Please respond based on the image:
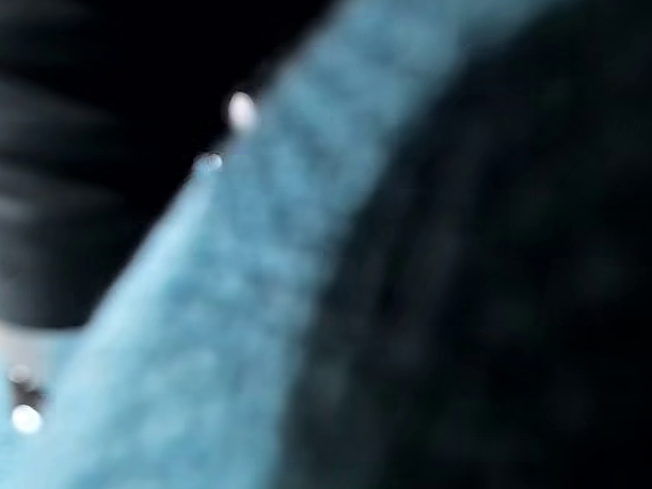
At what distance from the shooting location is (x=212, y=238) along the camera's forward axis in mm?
77

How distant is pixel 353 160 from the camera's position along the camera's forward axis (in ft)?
0.27

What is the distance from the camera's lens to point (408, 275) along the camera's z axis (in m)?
0.07

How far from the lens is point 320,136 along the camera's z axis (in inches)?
3.22

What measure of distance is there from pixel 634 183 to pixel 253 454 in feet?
0.28

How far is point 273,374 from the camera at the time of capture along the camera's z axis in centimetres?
7.0

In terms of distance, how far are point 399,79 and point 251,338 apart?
0.07 m

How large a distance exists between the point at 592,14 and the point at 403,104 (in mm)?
41

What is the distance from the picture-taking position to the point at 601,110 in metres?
0.07

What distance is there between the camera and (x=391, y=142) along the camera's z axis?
8.1cm

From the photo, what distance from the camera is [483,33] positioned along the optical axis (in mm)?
79

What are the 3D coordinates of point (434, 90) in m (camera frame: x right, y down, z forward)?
(0.025, -0.036, 0.081)

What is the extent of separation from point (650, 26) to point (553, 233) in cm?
4.6

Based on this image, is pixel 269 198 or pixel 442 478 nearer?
pixel 442 478

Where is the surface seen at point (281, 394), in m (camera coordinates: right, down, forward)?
(-0.009, 0.030, 0.067)

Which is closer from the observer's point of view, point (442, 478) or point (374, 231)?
point (442, 478)

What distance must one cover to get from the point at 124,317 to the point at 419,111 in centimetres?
8.2

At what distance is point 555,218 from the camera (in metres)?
0.07

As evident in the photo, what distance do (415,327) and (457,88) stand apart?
0.06m

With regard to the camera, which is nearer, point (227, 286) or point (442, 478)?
point (442, 478)

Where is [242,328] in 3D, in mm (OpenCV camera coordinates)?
(-19, 19, 74)
